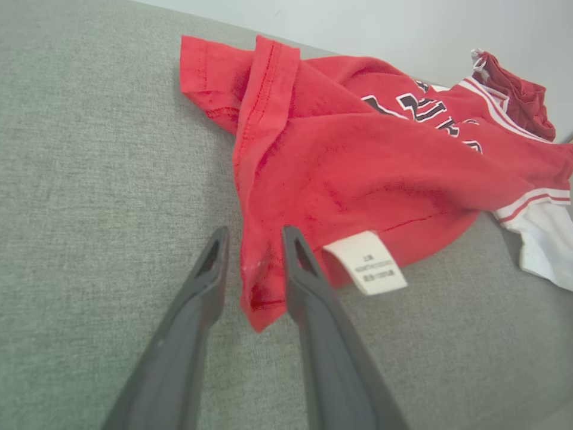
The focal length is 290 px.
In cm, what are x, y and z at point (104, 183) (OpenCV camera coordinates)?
(-9.3, -1.6, 13.9)

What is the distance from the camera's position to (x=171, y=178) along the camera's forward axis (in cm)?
15.7

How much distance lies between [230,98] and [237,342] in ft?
0.485

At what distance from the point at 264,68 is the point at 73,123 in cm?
11.3

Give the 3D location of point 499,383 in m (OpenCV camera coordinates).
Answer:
(0.130, 0.104, 0.183)

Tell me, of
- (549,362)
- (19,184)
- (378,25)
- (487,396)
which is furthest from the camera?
(378,25)

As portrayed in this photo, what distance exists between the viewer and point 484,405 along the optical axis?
171mm

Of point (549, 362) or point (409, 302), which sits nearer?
point (409, 302)

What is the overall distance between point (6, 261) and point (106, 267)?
0.039 meters

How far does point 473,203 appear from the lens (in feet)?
0.709

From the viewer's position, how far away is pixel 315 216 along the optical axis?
0.160m

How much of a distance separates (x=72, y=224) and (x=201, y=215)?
0.061m

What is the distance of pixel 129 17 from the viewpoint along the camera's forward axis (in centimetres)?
26.6

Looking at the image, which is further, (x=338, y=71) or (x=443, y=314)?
(x=338, y=71)

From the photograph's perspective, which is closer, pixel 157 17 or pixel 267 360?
pixel 267 360

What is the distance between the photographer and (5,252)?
10.5 centimetres

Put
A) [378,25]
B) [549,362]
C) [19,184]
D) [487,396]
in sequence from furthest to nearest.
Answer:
[378,25] > [549,362] > [487,396] > [19,184]

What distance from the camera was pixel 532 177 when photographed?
311 mm

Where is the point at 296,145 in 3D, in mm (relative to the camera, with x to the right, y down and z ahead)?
(5, -38, 161)

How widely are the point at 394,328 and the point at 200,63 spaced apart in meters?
0.209

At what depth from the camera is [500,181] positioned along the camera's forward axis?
228 mm

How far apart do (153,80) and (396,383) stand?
245 mm

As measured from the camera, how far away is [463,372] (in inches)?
6.91
